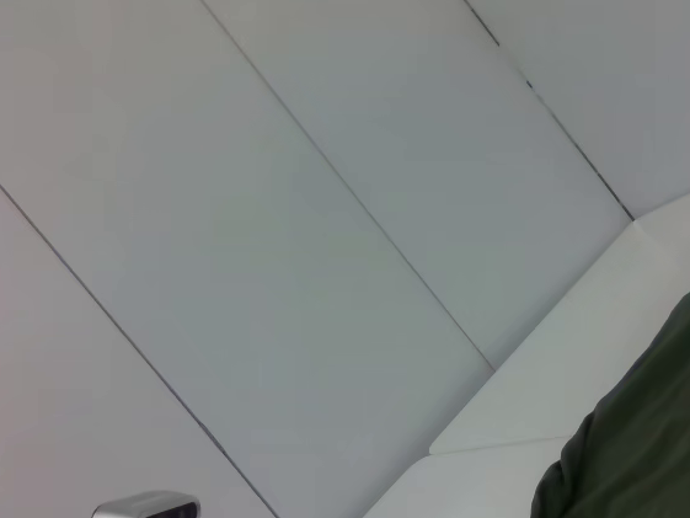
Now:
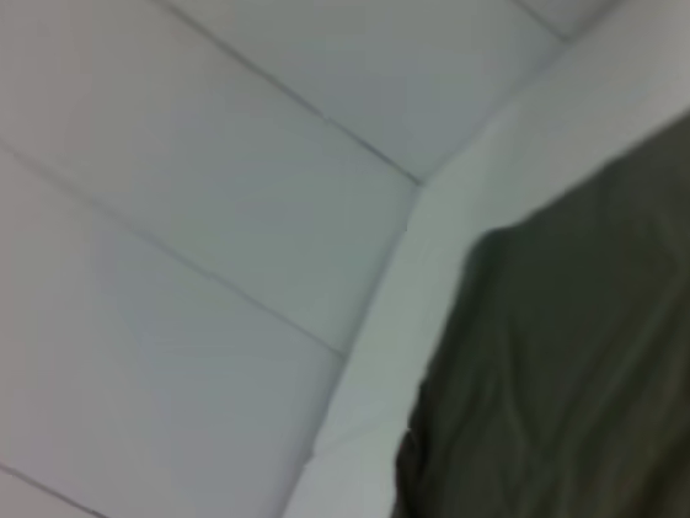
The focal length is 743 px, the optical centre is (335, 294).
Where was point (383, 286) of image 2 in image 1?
[559, 309]
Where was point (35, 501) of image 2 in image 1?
[149, 392]
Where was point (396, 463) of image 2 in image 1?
[539, 490]
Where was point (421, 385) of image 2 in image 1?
[589, 420]
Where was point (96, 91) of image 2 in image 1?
[338, 21]
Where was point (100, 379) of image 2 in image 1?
[247, 300]
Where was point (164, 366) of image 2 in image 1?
[310, 309]
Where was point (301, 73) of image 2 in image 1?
[549, 63]
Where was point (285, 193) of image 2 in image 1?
[488, 181]
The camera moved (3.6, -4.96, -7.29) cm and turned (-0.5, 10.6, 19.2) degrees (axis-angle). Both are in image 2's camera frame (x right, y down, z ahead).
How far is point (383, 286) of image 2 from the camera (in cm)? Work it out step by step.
Match in image 1: (559, 309)
Lens distortion: small
Corrected for the turn = (559, 309) rotated by (0.5, -10.6, -19.2) degrees = (410, 253)
Parallax in y = 253 - 286 = -33 px
Pixels from centre = 253 - 294 = -41 px
Depth = (focal length * move down - pixels from centre * move ahead) / parallax = (743 * (-4.96) - (-41) * (-7.29)) / (-33) = (-3685.28 - 298.89) / (-33) = -3984.17 / (-33) = 120.7 cm
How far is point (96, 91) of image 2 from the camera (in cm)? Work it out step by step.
Match in image 1: (338, 21)
Lens distortion: small
Corrected for the turn = (338, 21) rotated by (0.5, -10.6, -19.2) degrees = (107, 44)
Parallax in y = 44 - 91 = -47 px
Pixels from centre = 44 - 294 = -250 px
Depth = (focal length * move down - pixels from centre * move ahead) / parallax = (743 * (-4.96) - (-250) * (-7.29)) / (-47) = (-3685.28 - 1822.5) / (-47) = -5507.78 / (-47) = 117.2 cm
